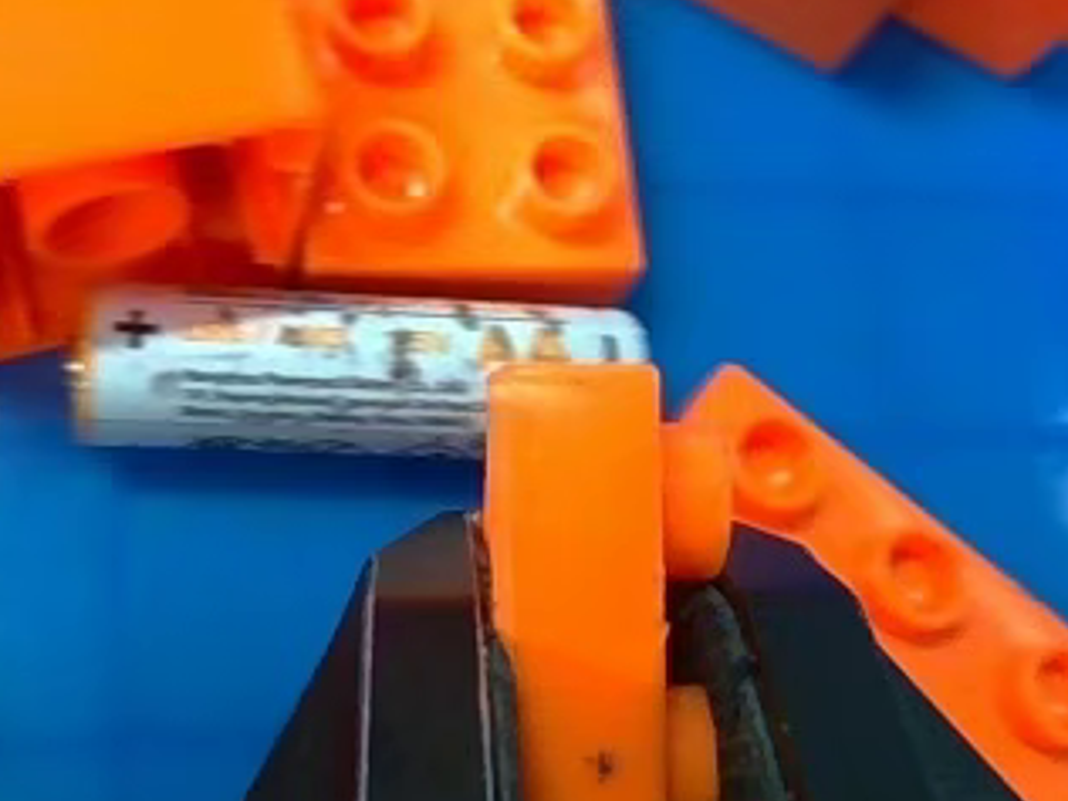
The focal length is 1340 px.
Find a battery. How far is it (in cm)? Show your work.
Pixel: (174, 366)
Opposite edges: (356, 452), (362, 300)
Span in the image = sqrt((362 - 356)**2 + (452 - 300)**2) = 152 px
Physical span ~ 1.3 cm
Distance = focal length * physical span / span in the image = 1340 * 1.3 / 152 = 11.5 cm
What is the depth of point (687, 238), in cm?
13.5
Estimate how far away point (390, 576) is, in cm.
8.6
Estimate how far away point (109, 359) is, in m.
0.11
